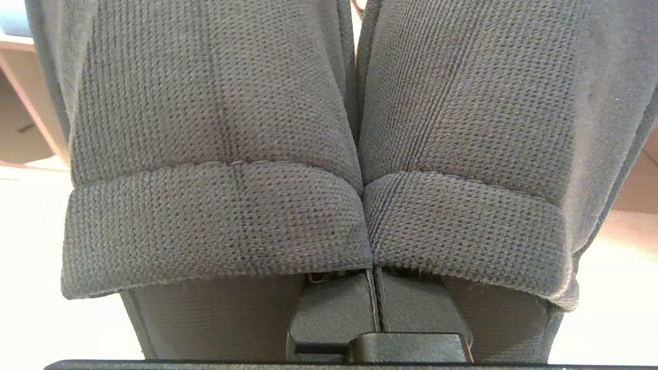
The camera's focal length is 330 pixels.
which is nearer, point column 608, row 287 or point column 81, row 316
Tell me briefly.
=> Should be point column 81, row 316.
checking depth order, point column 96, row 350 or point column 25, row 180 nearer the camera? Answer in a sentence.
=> I'd say point column 96, row 350.
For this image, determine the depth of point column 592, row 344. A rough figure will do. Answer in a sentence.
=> It's roughly 752 mm from the lens.
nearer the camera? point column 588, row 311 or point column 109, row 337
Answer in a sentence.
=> The closer one is point column 109, row 337.
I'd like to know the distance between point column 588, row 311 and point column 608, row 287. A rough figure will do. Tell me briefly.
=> 116 mm
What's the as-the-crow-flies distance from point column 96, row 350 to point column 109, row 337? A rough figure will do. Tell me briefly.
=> Around 30 mm.
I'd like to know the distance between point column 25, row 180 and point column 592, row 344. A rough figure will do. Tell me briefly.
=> Somewhere around 1561 mm.
